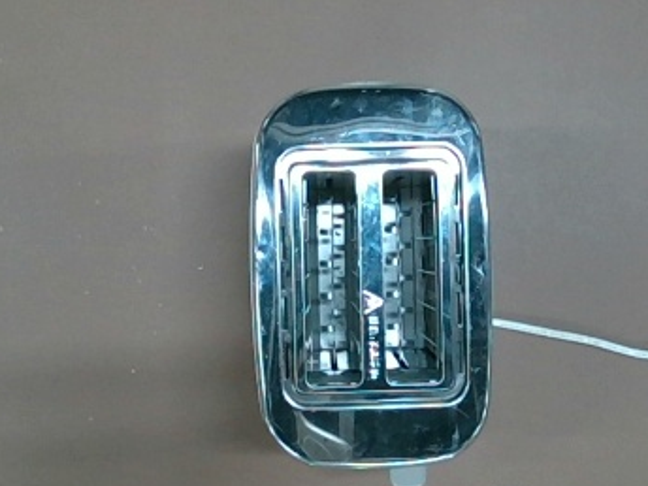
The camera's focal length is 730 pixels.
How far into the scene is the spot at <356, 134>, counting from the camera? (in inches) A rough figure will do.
18 inches
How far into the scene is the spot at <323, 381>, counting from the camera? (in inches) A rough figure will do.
19 inches
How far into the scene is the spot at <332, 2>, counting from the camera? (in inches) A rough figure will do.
26 inches
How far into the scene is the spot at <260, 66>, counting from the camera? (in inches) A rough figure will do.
26 inches
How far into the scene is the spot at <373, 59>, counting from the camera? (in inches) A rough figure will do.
26 inches
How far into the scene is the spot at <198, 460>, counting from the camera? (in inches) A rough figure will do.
26 inches
